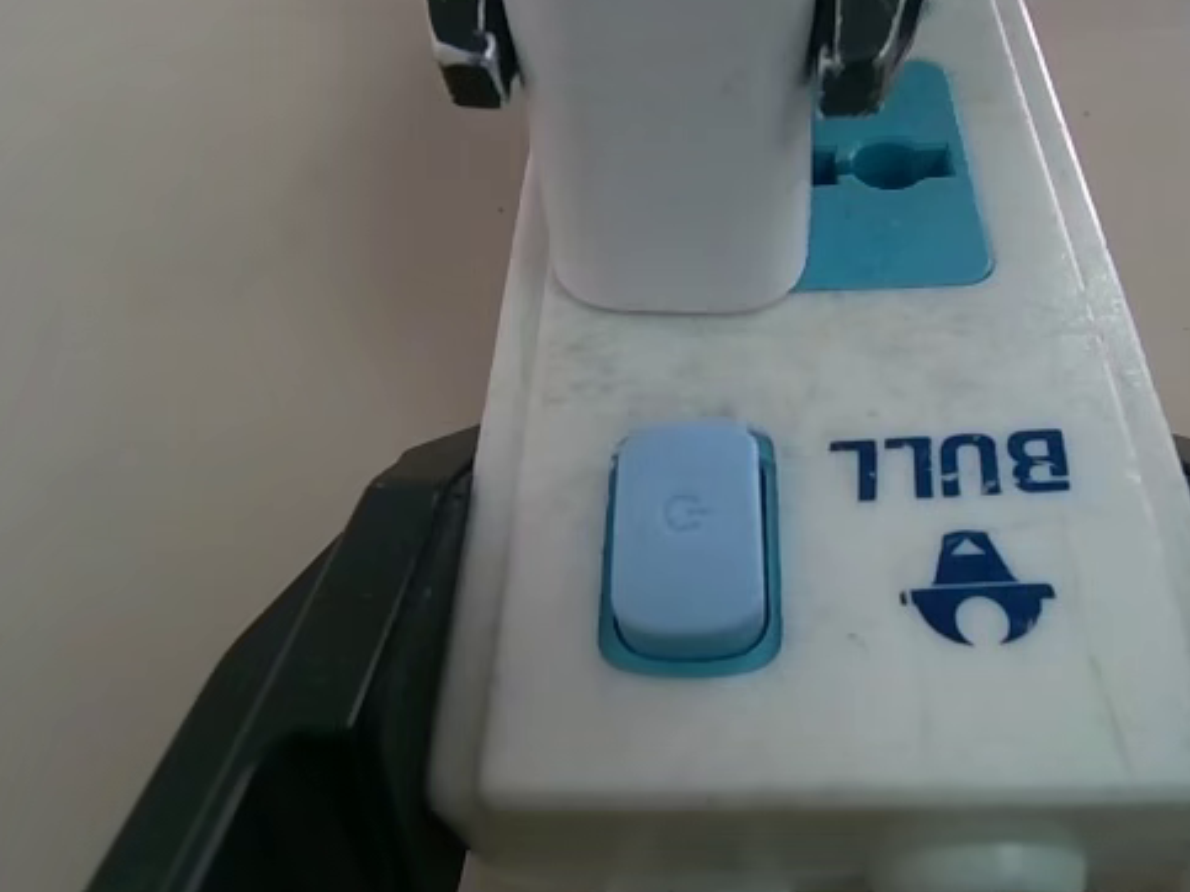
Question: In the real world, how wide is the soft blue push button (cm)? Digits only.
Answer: 1.3

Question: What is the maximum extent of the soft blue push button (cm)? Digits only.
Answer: 2.0

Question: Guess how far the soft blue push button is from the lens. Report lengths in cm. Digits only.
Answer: 7.3

